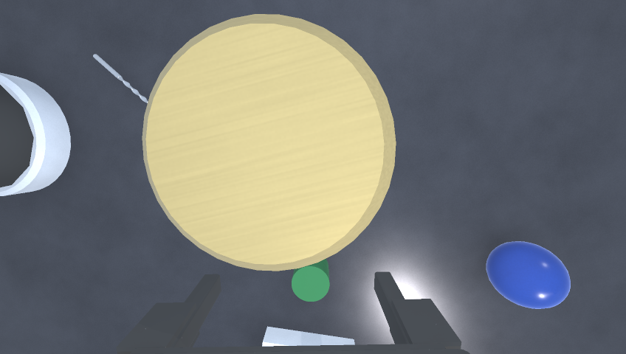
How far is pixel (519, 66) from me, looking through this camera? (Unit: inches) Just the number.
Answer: 6.5
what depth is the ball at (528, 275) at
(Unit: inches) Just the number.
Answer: 5.8
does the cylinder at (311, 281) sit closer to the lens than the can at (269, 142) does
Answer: No
